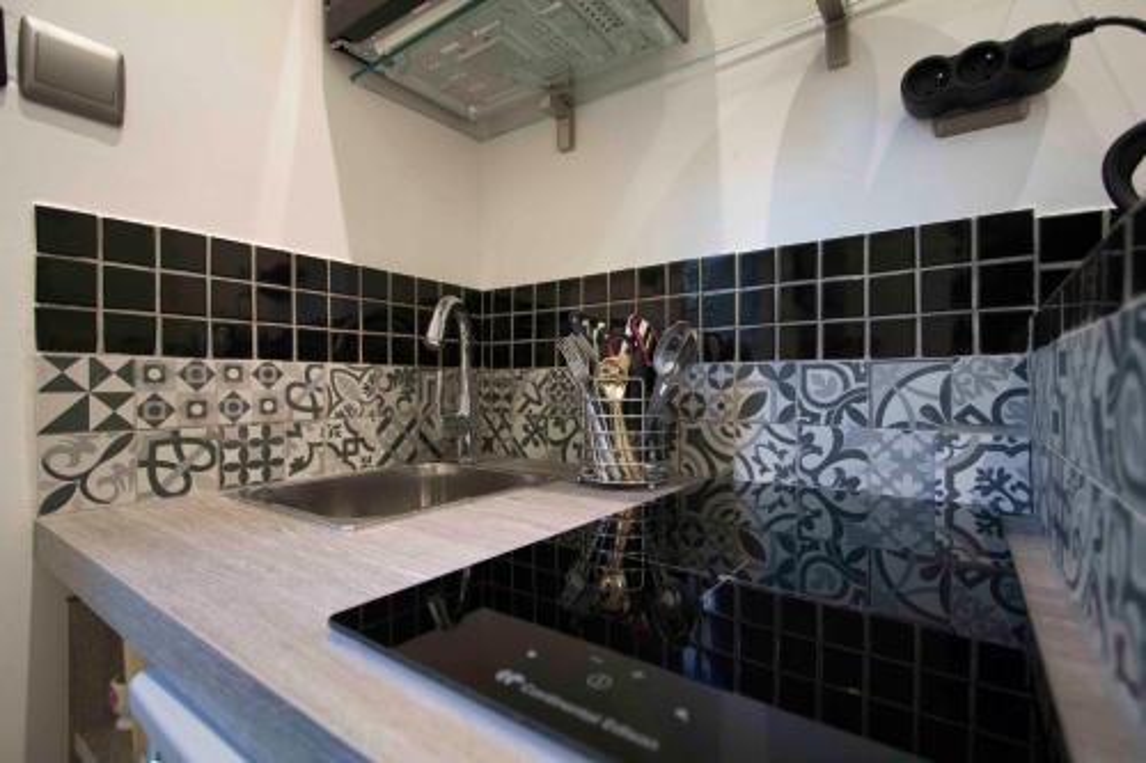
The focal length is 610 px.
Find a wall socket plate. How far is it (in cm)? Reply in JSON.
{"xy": [72, 72], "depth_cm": 60.1}
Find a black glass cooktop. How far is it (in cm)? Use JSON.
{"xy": [743, 631], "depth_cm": 36.5}
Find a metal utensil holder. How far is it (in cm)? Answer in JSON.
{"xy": [624, 441], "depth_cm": 70.1}
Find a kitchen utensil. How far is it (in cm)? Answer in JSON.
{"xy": [592, 404], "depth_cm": 70.1}
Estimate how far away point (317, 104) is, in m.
0.800
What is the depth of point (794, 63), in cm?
71.4
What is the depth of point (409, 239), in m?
0.921
